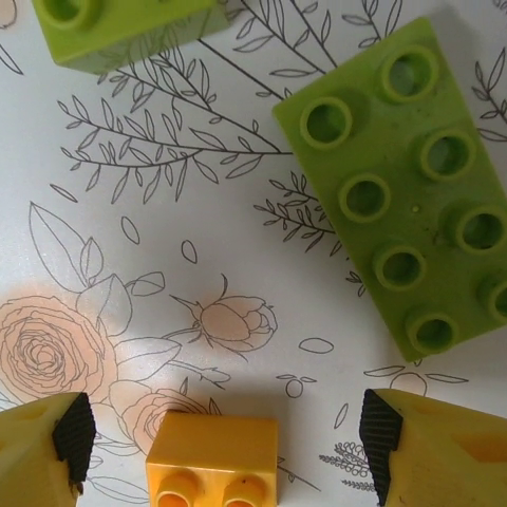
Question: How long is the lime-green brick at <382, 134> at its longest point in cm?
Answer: 6.2 cm

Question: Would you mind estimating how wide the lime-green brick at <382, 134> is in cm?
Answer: 3.1 cm

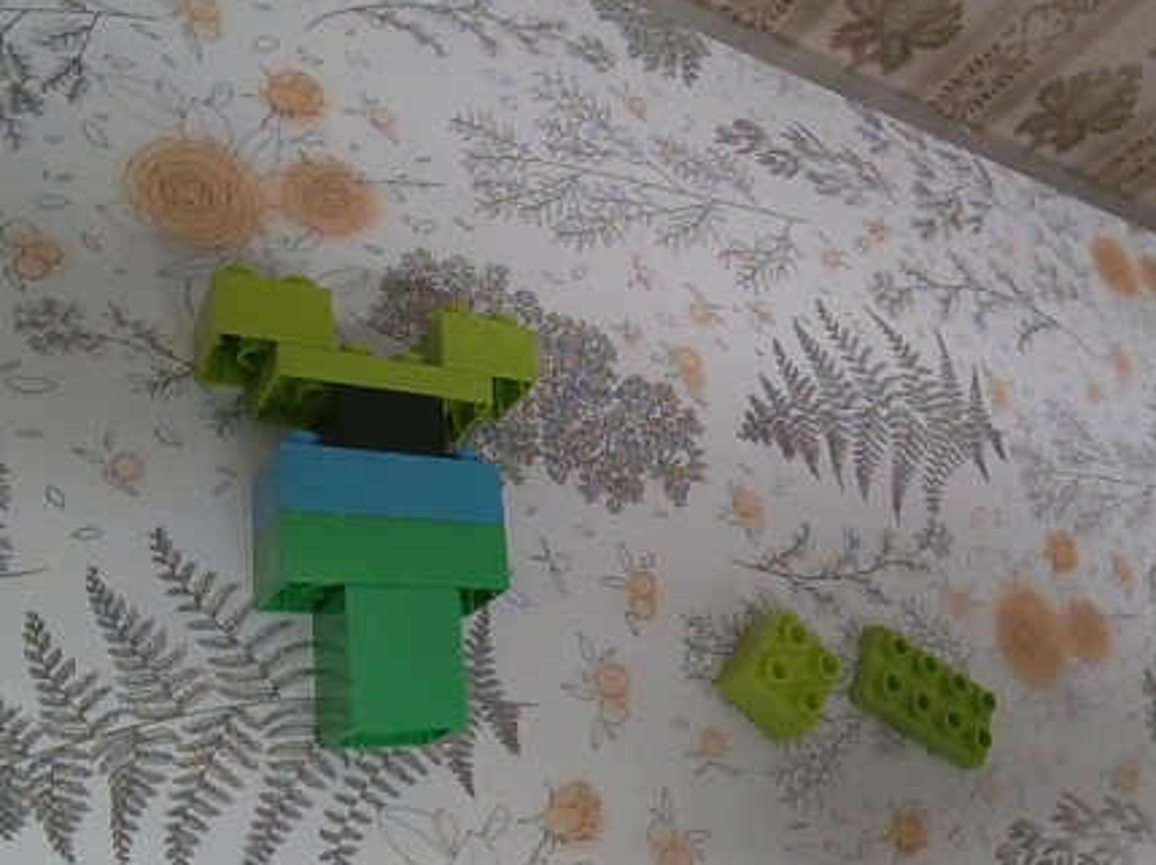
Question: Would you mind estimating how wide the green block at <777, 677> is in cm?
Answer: 3.6 cm

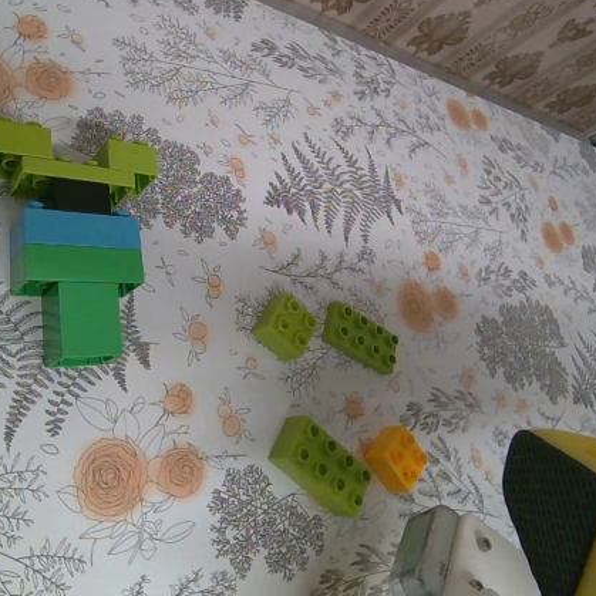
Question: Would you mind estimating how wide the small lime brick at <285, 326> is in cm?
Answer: 3.6 cm

